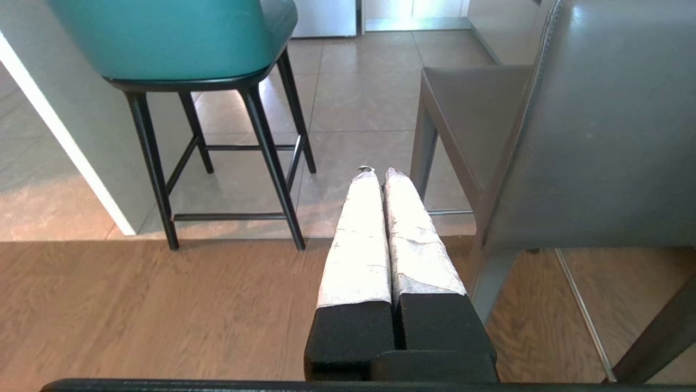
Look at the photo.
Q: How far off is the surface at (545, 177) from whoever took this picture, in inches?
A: 12.8 in
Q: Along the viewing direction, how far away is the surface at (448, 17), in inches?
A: 94.8 in
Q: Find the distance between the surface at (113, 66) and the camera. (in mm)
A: 684 mm
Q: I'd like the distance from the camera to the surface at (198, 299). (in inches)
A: 38.5 in
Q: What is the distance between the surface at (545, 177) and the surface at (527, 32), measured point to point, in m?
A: 1.536 m
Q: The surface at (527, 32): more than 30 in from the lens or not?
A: yes
